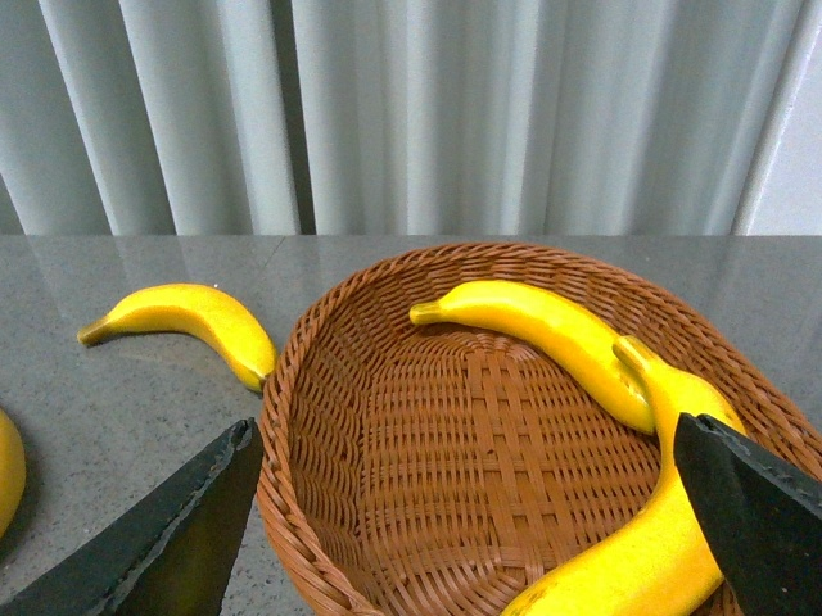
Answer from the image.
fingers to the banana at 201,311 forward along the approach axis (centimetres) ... 27
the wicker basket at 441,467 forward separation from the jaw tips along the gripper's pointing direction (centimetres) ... 13
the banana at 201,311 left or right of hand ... left
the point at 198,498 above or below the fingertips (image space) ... below
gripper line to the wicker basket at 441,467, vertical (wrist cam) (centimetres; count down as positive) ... 15
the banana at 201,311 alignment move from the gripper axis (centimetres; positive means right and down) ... -17, 13
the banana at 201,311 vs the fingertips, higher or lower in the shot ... higher
